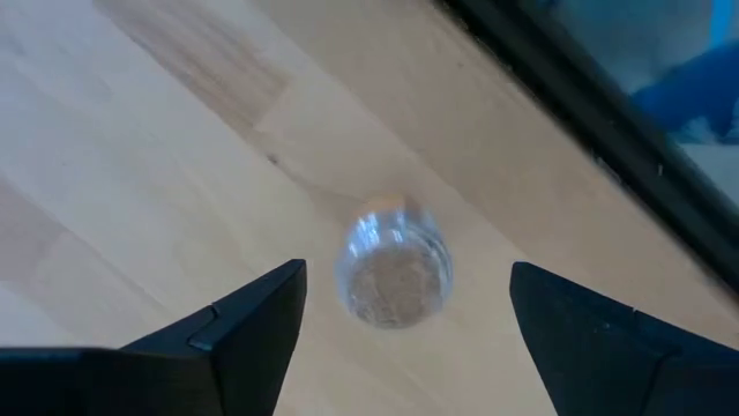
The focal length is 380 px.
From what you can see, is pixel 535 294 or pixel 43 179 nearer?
pixel 535 294

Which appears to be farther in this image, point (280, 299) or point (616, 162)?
point (616, 162)

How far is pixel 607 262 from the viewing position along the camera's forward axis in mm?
173

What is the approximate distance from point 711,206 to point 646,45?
77mm

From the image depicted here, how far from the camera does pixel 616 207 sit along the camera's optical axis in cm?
16.9

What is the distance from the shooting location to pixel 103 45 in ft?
0.537

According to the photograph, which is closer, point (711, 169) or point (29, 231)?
point (711, 169)

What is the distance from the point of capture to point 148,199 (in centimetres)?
17.7

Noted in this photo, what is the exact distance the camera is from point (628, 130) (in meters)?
0.159

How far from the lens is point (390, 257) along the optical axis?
116 millimetres

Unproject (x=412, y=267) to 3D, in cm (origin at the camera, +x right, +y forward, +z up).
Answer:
(1.2, 11.6, -1.7)

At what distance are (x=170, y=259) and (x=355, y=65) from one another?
128 millimetres

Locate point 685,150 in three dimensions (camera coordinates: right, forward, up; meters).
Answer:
(0.136, 0.161, 0.027)

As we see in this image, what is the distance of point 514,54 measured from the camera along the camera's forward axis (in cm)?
15.6

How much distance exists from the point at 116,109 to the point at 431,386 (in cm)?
20.1

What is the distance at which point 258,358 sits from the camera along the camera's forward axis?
75mm

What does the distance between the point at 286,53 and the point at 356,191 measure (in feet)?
0.219
